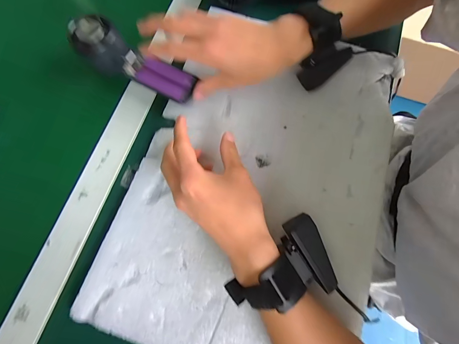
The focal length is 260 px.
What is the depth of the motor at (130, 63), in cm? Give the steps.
Edge pixels: (68, 23), (187, 101)
Actual size ≈ 17.4 cm
Size in pixels = √((187 − 68)² + (101 − 23)²) = 142 px
Depth = focal length × actual size / size in pixels = 260 × 17.4 / 142 = 31.9 cm
